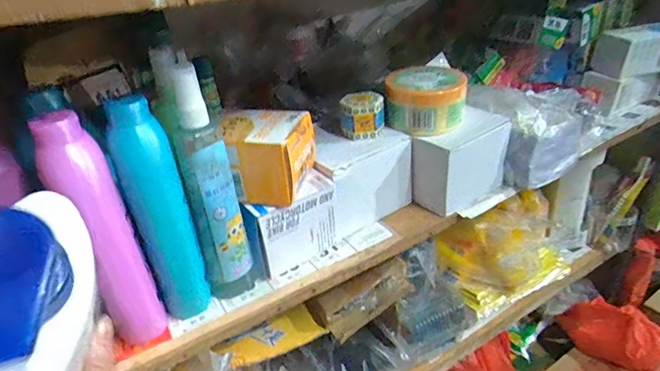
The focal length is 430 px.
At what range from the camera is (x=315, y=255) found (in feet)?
1.52

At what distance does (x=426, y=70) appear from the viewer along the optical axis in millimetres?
546

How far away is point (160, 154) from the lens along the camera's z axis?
1.096ft

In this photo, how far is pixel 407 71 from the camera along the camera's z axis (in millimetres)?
542

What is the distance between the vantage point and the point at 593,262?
824mm

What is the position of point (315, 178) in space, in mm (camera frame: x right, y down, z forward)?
(-16, -7, 450)

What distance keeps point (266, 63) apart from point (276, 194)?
0.796ft

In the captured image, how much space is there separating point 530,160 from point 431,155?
14.8cm

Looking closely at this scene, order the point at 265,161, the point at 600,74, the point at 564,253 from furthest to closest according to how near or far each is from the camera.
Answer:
the point at 564,253, the point at 600,74, the point at 265,161

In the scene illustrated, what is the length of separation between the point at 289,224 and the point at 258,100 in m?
0.22

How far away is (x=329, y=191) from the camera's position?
1.442 ft

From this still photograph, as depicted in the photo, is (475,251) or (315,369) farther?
(475,251)

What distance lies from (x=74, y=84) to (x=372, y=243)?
358mm

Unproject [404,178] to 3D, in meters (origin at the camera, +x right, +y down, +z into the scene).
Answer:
(0.091, -0.009, 0.519)

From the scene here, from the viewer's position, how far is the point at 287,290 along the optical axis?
0.43m

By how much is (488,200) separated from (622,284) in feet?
2.41

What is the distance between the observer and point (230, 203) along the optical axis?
37.9 cm

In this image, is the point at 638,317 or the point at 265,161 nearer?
the point at 265,161

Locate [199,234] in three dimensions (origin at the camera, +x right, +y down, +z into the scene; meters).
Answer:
(-0.118, 0.044, 0.387)

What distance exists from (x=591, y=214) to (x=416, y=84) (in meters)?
0.58

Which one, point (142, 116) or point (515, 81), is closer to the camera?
point (142, 116)

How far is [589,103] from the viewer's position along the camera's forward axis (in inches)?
26.26

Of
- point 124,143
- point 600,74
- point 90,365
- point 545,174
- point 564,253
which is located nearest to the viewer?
point 90,365
